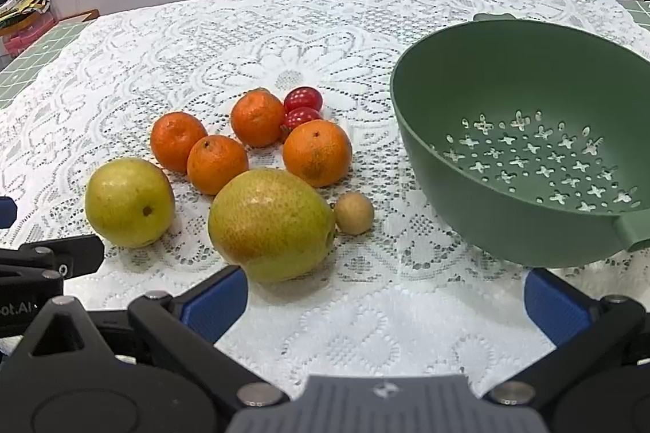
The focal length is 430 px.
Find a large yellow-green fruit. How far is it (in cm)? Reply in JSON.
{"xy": [271, 226], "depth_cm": 20.7}
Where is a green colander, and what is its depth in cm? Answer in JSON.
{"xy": [551, 146], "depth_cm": 31.8}
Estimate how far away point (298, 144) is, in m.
0.280
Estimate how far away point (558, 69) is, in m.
0.311
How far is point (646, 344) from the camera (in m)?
0.077
